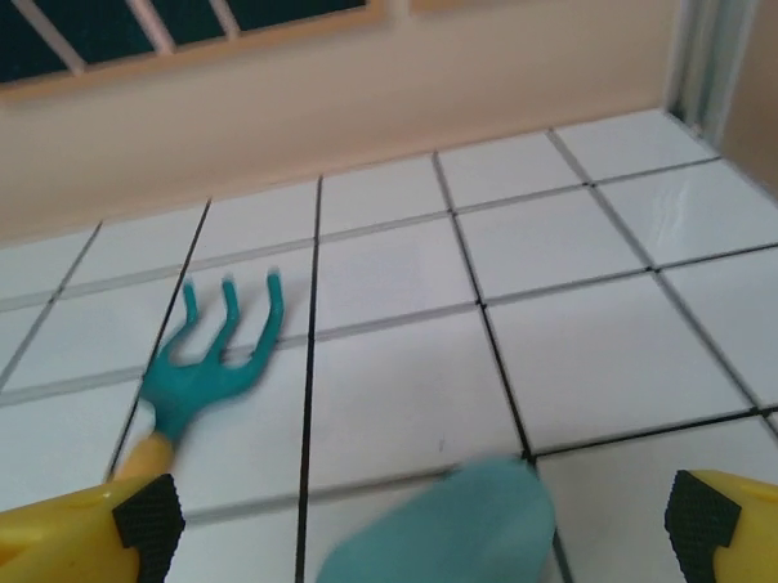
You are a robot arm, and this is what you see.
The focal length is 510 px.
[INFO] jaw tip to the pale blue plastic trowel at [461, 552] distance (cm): 10
